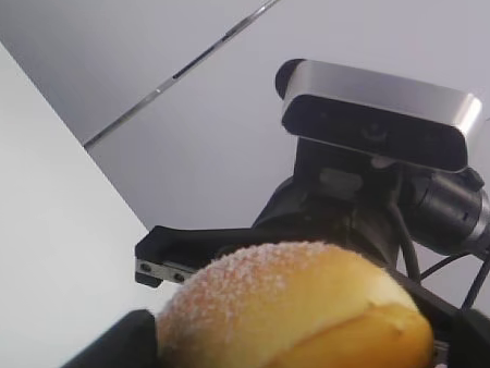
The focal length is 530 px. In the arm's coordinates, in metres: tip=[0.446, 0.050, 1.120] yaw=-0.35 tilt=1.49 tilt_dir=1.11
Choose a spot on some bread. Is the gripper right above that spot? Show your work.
Bread: pixel (295, 350)
Where the gripper would land: (305, 348)
Error right in the image ≈ -0.009 m
Error up in the image ≈ -0.012 m
Image right, in the arm's axes = (cos(yaw), sin(yaw)) = (cos(-0.35), sin(-0.35)) = (0.939, -0.343)
Image up, in the arm's axes = (-sin(yaw), cos(yaw)) = (0.343, 0.939)
Move = error right · image right + error up · image up = -0.009 · (0.939, -0.343) + (-0.012) · (0.343, 0.939) = (-0.013, -0.008) m
Goal = tip + move = (0.446, 0.050) + (-0.013, -0.008) = (0.433, 0.042) m
Distance to move = √((-0.013)² + (-0.008)²) = 0.015 m
Lined up (within 0.02 m)? 0.015 < 0.02, so yes
